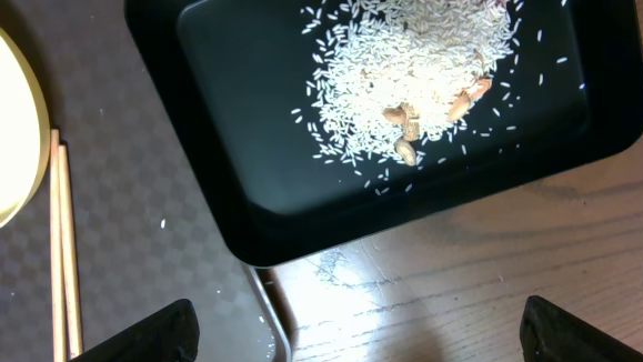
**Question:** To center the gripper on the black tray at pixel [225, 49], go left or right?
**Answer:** Left.

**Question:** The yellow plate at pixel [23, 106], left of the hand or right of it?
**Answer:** Left.

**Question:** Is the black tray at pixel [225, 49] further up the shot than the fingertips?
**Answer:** Yes.

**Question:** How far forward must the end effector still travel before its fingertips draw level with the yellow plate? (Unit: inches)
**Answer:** Roughly 6.8 inches.

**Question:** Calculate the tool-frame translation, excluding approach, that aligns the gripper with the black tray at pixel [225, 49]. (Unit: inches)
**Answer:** Left by 3.4 inches; up by 2.5 inches.

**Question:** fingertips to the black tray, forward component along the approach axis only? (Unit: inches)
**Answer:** Roughly 7.4 inches.

